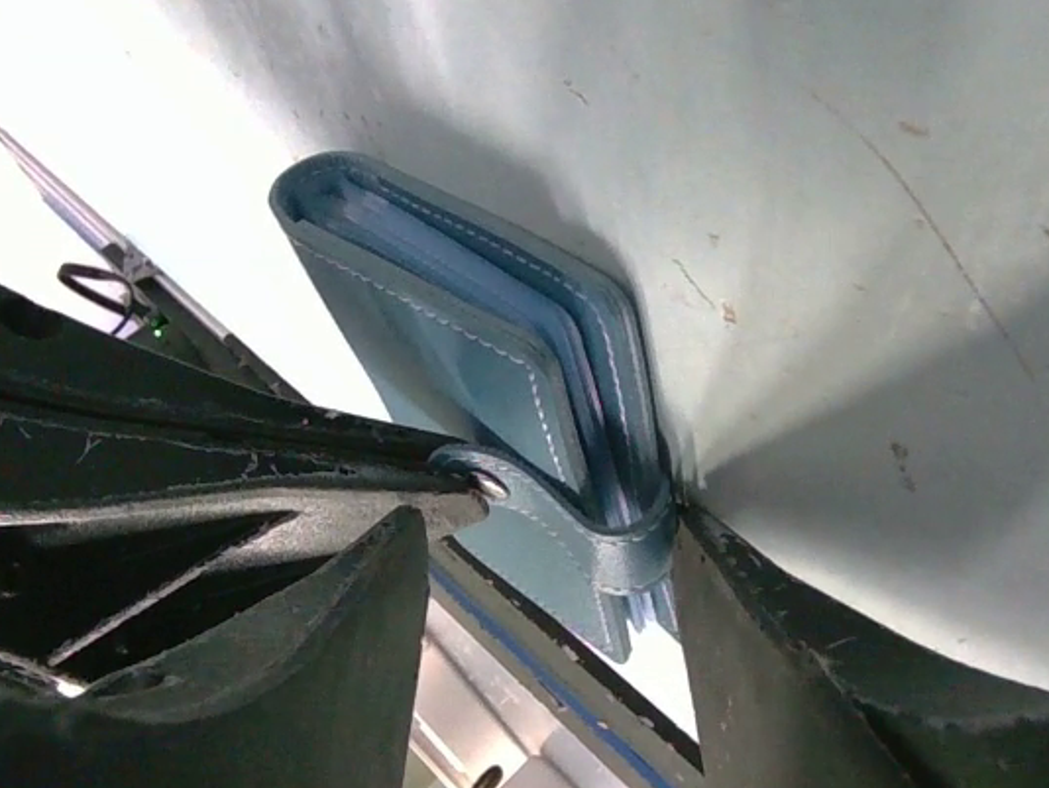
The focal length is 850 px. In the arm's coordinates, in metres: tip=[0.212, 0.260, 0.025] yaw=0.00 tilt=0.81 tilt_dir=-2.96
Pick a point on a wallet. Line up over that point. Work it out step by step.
Wallet: at (488, 327)
Spot straight below the gripper: (552, 517)
Error right in the image ≈ -0.015 m
Error up in the image ≈ 0.040 m
Image right, in the arm's axes = (cos(yaw), sin(yaw)) = (cos(0.00), sin(0.00)) = (1.000, 0.000)
Image up, in the arm's axes = (-sin(yaw), cos(yaw)) = (0.000, 1.000)
Move = error right × image right + error up × image up = -0.015 × (1.000, 0.000) + 0.040 × (0.000, 1.000) = (-0.015, 0.040) m
New position = tip + move = (0.212, 0.260) + (-0.015, 0.040) = (0.197, 0.300) m
Distance to move = √((-0.015)² + 0.040²) = 0.043 m
Lined up before the move (within 0.02 m)? 0.043 ≥ 0.02, so no
